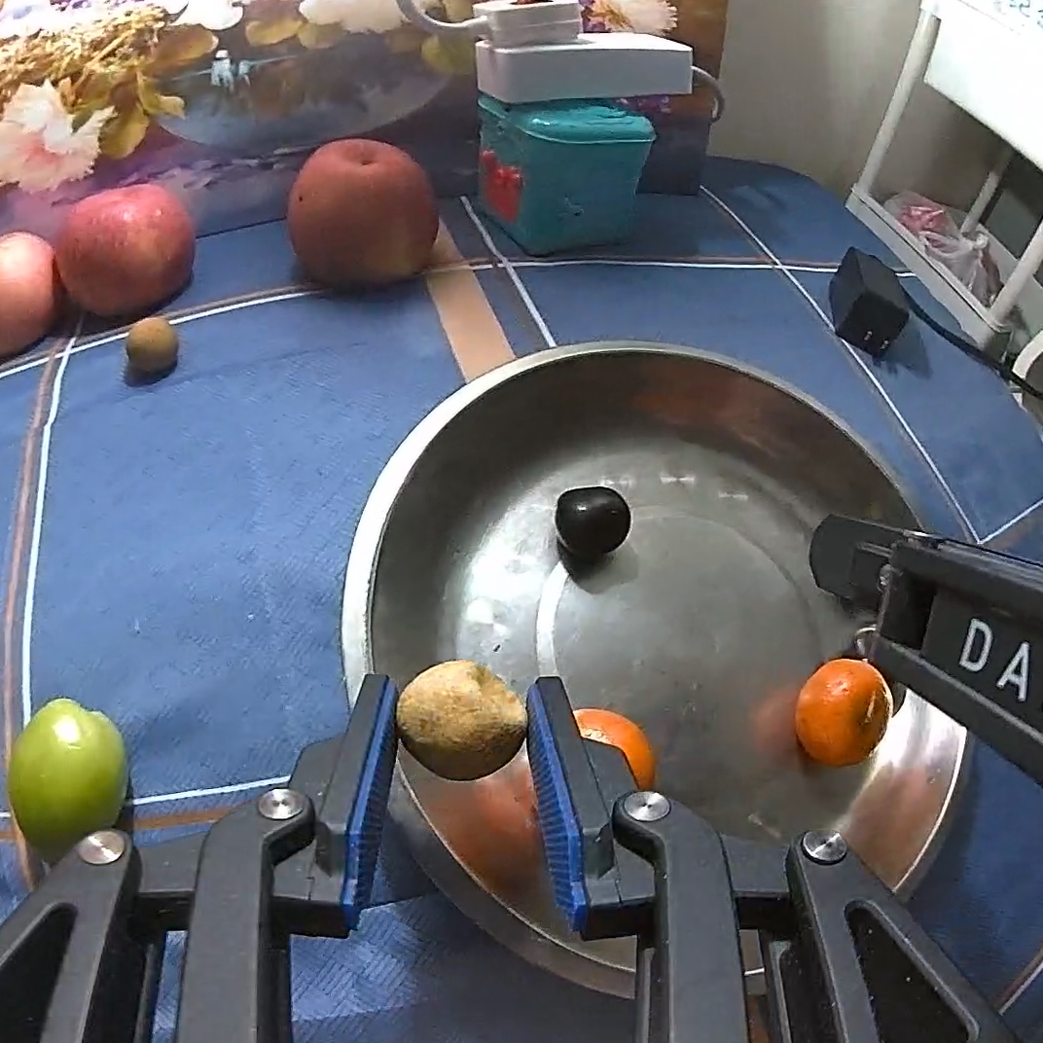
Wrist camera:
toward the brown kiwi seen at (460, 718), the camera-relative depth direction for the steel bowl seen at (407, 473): closer
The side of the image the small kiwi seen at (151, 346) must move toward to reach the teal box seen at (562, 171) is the right.
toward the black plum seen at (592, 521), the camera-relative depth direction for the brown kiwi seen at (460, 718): farther
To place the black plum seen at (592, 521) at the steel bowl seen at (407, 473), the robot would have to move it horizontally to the left in the image.
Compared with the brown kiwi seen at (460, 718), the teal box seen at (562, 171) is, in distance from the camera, farther.
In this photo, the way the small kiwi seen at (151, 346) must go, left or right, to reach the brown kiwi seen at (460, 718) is right.
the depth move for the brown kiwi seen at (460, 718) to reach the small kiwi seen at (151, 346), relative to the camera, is farther
